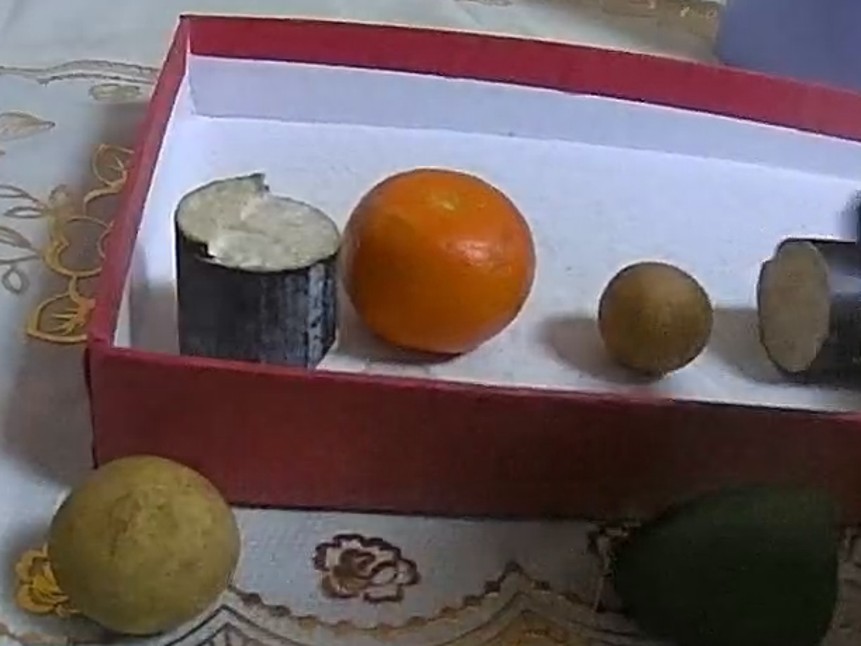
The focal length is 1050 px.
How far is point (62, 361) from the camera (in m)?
0.220
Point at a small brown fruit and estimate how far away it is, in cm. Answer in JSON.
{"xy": [653, 317], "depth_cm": 22.6}
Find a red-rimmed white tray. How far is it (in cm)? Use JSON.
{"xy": [629, 158], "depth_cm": 33.5}
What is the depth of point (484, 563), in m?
0.188
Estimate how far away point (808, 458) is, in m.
0.186
